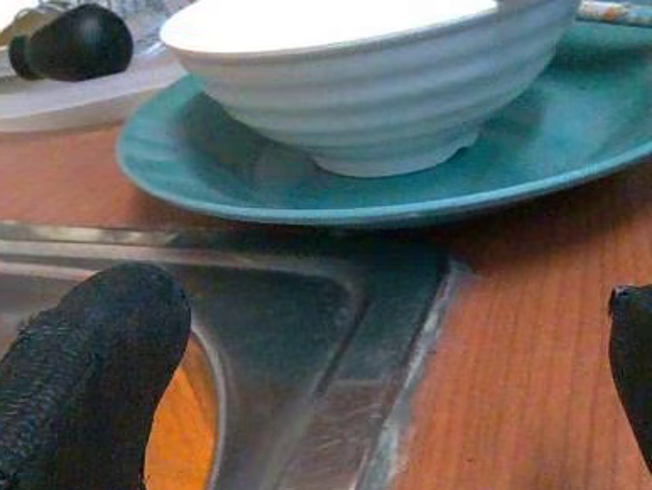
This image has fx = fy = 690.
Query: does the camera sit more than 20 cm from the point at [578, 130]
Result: Yes.
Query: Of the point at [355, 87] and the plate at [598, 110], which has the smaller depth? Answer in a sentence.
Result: Between the point at [355, 87] and the plate at [598, 110], the one more in the foreground is the point at [355, 87].
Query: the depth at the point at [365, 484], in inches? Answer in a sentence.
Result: The range from the camera to the point at [365, 484] is 5.7 in.
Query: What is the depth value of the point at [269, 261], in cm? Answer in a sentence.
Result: The distance from the camera to the point at [269, 261] is 23.0 cm.
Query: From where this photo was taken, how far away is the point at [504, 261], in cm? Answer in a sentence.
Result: From the viewpoint of this photo, the point at [504, 261] is 21.0 cm away.
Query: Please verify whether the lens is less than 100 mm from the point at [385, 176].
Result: No.
